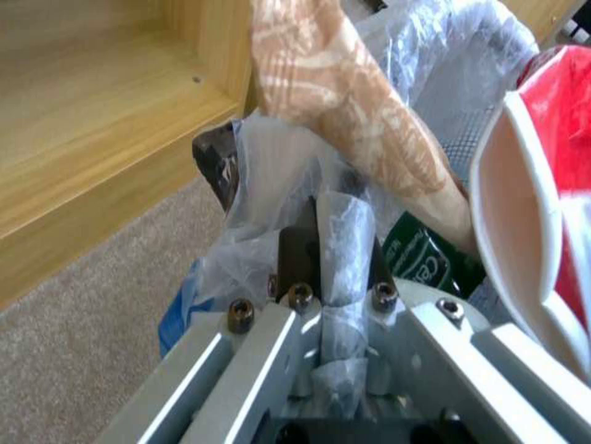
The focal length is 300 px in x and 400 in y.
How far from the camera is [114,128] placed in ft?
1.291

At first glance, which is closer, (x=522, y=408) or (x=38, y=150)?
(x=522, y=408)

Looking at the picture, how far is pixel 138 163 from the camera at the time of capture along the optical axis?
387 millimetres

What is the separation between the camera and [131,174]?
38.6cm

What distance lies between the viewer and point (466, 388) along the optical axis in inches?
2.62

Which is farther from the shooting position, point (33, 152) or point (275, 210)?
point (33, 152)

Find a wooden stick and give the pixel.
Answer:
(351, 116)

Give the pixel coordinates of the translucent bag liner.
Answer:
[341, 246]

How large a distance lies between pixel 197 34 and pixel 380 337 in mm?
528

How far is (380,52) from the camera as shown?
123 mm

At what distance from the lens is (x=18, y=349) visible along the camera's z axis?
33.1 centimetres

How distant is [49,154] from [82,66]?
131 millimetres

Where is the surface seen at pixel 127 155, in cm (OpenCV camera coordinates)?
(-21.4, -6.6, 38.2)

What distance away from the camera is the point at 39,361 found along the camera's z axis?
0.332m

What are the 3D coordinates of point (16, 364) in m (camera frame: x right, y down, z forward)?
(-0.304, 0.115, 0.324)

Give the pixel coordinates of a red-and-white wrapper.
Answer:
(542, 203)

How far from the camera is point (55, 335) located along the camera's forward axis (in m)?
0.347

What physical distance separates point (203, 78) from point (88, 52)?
0.164 metres

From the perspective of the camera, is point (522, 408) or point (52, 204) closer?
point (522, 408)

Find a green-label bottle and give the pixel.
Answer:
(424,267)

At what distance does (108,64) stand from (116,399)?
351 mm
